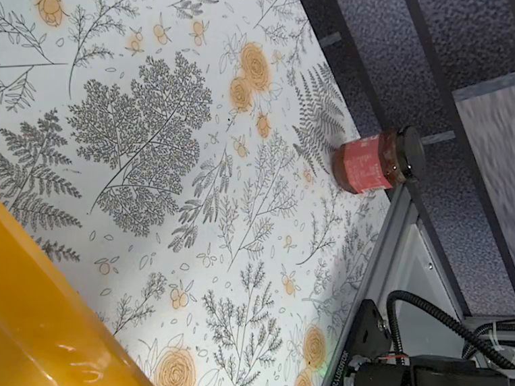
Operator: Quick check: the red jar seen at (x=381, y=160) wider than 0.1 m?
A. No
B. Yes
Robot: A. No
